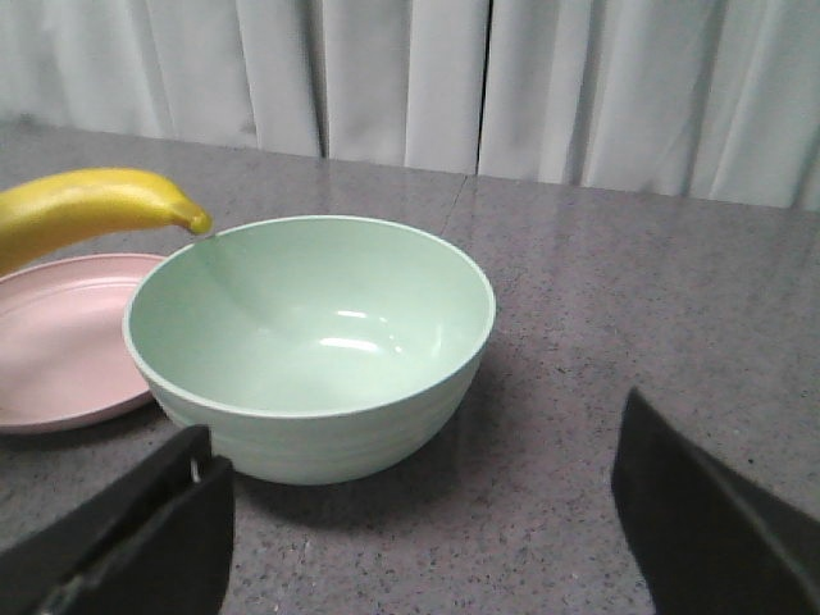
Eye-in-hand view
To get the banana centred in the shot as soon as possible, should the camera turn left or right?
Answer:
Left.
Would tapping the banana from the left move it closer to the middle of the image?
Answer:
Yes.
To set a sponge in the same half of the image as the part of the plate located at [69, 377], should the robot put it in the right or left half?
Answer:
Left.
